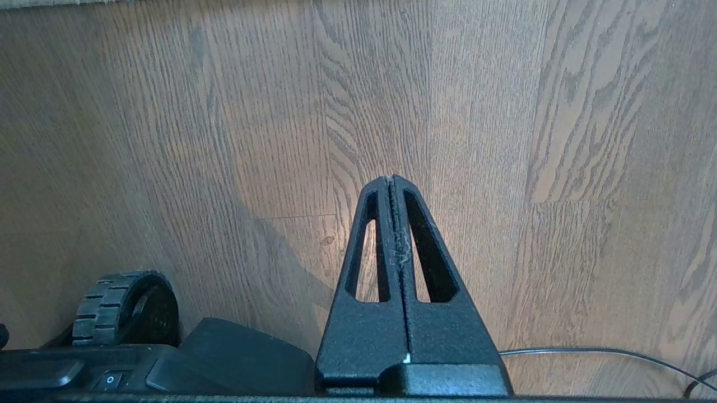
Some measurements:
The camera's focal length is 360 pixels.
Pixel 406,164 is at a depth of 45.4 cm.
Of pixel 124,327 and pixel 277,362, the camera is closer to pixel 124,327.
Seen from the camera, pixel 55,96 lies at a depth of 42.7 cm.
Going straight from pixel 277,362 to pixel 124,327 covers 19.6 cm.
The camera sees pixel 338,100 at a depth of 42.5 cm.
